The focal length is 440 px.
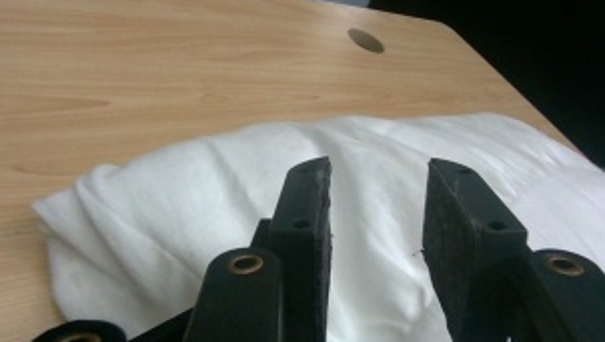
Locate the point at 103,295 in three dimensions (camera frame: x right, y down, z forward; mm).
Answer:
(-87, 54, 196)

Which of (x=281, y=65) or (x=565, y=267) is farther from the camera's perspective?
(x=281, y=65)

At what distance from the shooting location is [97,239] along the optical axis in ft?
0.655

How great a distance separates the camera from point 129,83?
1.031 ft

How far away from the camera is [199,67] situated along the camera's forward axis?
361 mm

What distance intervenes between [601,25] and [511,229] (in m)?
0.964

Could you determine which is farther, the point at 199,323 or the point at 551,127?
the point at 551,127

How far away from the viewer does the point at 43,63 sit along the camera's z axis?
0.298 metres

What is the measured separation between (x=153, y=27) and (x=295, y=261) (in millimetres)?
349

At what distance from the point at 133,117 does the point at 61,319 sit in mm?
141

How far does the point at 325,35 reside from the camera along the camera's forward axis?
49.9 cm

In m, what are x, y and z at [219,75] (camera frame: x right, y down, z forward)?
(-0.067, -0.078, 0.363)

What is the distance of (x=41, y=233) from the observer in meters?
0.215

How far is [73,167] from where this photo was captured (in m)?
0.249

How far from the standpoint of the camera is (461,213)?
0.080m

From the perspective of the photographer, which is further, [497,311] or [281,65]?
[281,65]

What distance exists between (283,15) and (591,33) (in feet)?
2.264

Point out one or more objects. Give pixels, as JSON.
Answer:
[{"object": "white pillow", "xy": [217, 213]}]
